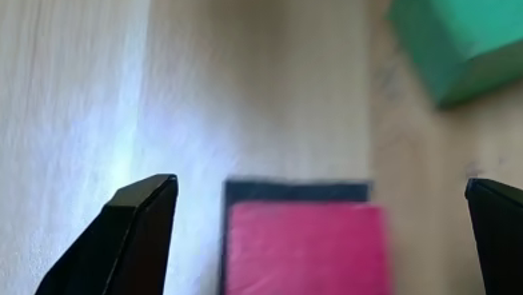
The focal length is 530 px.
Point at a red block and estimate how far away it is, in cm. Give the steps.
Pixel: (307, 263)
Endpoints: (226, 284), (390, 284)
Size in pixels = 390 − 226 = 164 px
True size ≈ 4.1 cm
Distance from the camera = focal length × true size / size in pixels = 530 × 4.1 / 164 = 13.2 cm
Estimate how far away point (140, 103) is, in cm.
18.5
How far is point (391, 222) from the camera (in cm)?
17.5
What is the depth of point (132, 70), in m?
0.188
